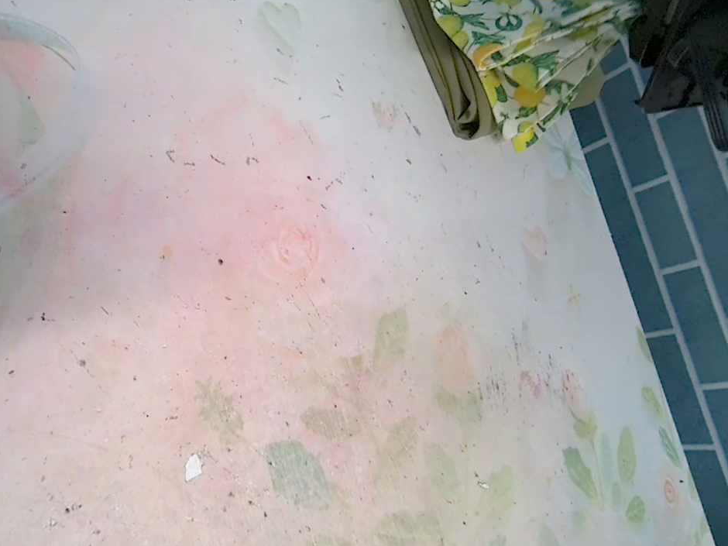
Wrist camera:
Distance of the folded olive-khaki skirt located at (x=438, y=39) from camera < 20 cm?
no
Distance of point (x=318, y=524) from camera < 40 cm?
yes
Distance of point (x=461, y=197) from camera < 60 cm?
yes
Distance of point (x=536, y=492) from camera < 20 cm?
no
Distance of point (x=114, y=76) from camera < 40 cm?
yes
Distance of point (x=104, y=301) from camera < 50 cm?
yes
